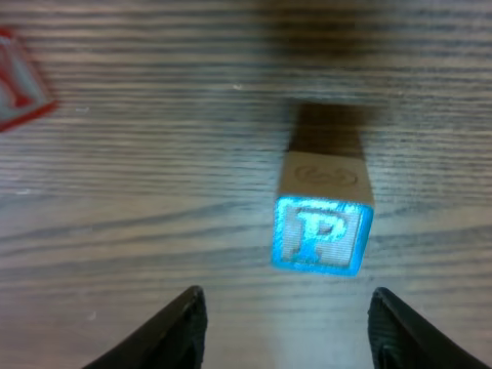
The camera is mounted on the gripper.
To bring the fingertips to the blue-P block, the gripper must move 0.011 m to the right, 0.018 m up and 0.013 m forward.
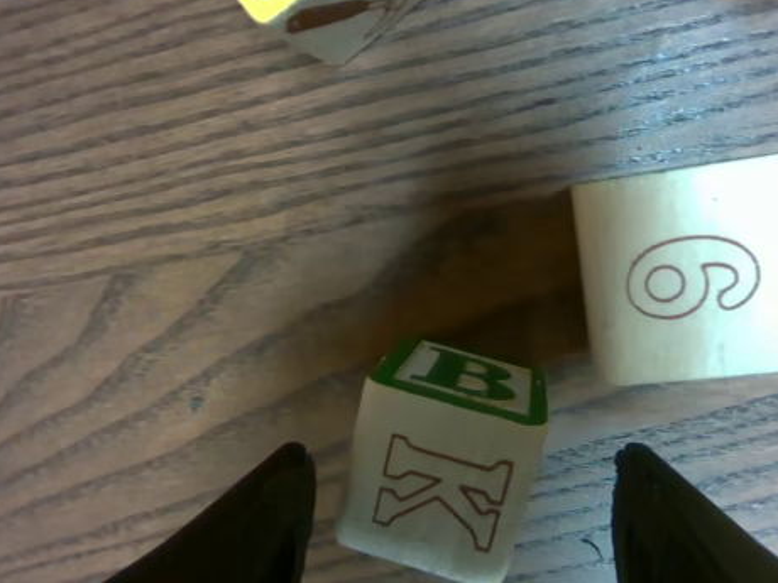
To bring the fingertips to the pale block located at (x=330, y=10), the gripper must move 0.019 m to the left, 0.072 m up and 0.025 m forward.
